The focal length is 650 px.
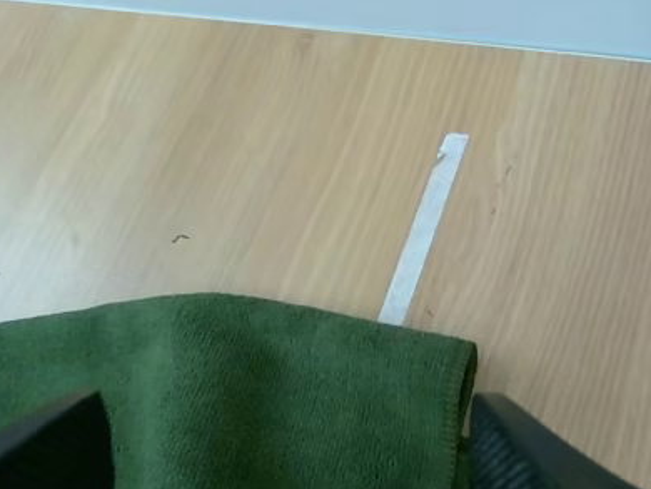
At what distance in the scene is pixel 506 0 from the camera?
345mm

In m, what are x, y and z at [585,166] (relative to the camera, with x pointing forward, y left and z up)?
(0.294, -0.121, 0.037)

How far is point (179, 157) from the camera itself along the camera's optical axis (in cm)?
37.9

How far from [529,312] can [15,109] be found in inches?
14.27

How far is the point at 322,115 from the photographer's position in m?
0.36

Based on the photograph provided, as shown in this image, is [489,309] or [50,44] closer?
[489,309]

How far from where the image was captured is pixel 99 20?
0.46m

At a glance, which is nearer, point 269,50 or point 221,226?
point 221,226

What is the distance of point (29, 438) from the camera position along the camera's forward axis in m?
0.09

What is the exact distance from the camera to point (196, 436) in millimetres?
284

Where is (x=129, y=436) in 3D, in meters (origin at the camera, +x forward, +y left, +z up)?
(0.297, 0.088, -0.087)

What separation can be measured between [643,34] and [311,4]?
19.2cm

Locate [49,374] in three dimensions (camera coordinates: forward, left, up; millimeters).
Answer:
(326, 136, -64)

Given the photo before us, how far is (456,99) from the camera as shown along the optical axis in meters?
0.33

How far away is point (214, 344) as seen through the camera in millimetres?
303

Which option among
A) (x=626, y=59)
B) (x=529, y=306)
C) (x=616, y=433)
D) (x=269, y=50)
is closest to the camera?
(x=616, y=433)

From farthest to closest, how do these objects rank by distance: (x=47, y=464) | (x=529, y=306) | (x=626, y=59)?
(x=626, y=59)
(x=529, y=306)
(x=47, y=464)

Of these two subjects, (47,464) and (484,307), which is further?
(484,307)

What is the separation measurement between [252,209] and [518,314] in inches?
5.85

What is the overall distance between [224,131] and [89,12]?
0.17 meters

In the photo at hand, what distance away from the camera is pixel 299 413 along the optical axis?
0.28 metres

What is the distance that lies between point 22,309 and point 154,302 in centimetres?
9.6

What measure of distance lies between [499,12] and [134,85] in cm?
22.9
